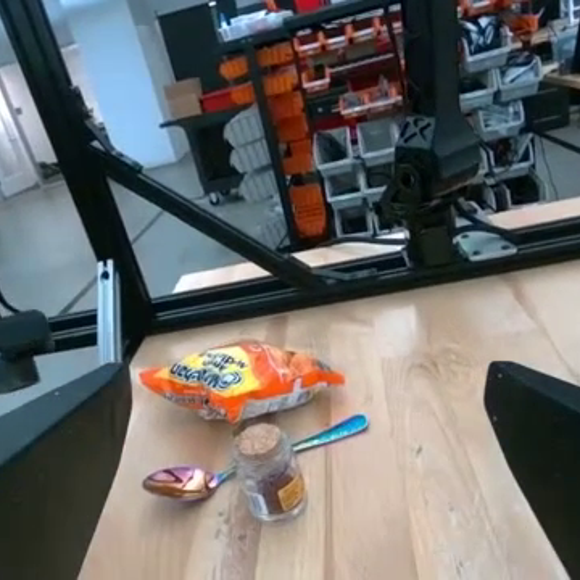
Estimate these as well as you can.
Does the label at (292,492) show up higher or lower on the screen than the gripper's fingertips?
lower
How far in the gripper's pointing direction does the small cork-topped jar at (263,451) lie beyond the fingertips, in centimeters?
17.1 cm
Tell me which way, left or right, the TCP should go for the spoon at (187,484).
left
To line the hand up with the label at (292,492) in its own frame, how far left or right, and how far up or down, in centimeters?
right 1.2 cm, down 18.2 cm
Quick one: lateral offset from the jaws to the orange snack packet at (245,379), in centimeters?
left 2.0 cm
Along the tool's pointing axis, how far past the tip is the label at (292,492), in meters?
0.170 m
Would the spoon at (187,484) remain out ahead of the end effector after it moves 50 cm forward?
no
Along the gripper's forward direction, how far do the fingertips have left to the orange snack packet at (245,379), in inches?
10.3 in
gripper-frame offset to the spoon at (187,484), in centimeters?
left 6.0 cm, down 20.4 cm, forward 20.3 cm
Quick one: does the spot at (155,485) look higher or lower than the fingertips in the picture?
lower
